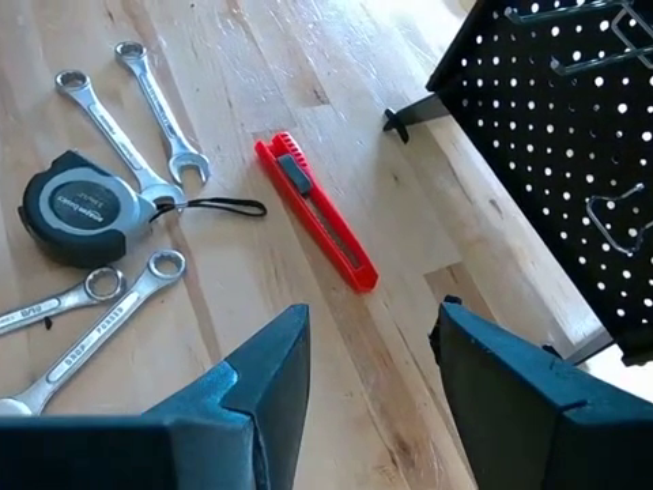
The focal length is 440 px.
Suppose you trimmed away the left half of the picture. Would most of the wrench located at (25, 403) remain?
no
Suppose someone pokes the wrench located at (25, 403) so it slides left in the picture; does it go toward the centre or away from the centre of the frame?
away from the centre
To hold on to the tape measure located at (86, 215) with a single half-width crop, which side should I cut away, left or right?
right
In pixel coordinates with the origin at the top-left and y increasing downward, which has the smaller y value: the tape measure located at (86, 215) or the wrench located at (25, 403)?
the tape measure
